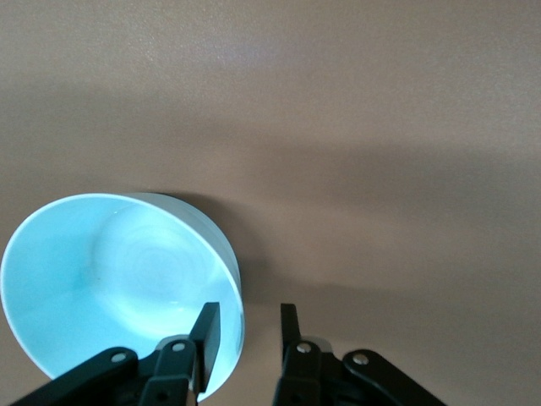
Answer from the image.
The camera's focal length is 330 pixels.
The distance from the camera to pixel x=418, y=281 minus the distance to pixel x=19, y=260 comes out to 1.1 inches.
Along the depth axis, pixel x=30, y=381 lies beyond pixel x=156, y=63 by 2.6 inches.
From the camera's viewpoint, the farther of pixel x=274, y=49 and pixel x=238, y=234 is pixel x=238, y=234.
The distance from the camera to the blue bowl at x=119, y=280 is 7.6 inches.
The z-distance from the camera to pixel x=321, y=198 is 6.8 inches.
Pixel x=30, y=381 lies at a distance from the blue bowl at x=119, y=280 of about 4.7 inches.
